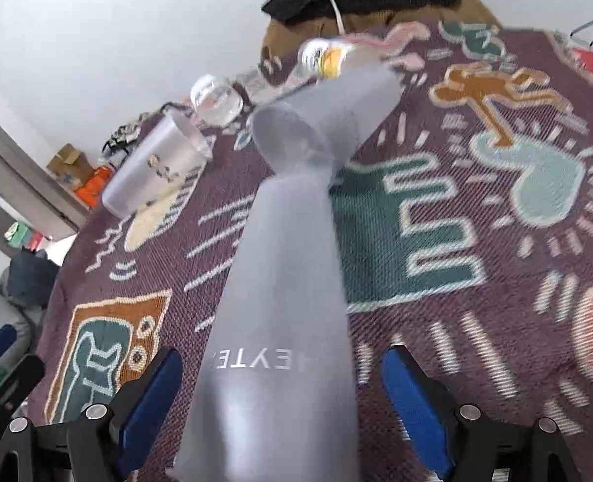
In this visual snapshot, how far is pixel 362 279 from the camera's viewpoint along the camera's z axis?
0.193 metres

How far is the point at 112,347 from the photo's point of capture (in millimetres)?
242

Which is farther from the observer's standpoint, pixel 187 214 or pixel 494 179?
pixel 187 214

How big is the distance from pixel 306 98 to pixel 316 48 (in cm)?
19.9

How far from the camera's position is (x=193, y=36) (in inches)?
54.30

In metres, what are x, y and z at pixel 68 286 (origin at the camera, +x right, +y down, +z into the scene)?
(-0.306, 0.054, 0.319)

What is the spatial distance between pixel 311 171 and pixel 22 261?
148.0 centimetres

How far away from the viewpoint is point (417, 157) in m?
0.242

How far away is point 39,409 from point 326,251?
38.4 centimetres

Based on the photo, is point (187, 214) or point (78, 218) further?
point (78, 218)

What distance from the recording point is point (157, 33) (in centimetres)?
133.3

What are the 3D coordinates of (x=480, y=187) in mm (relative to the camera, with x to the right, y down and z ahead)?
(141, -44, 199)

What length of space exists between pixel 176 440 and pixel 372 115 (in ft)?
1.039

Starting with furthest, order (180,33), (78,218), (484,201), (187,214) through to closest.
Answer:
1. (78,218)
2. (180,33)
3. (187,214)
4. (484,201)

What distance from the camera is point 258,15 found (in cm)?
130.7

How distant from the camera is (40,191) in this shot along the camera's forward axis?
6.697 feet

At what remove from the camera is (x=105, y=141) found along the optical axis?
1955 mm

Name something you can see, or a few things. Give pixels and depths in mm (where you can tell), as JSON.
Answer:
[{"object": "patterned table cloth", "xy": [497, 246], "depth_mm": 167}, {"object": "tall frosted cup", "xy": [286, 325]}]
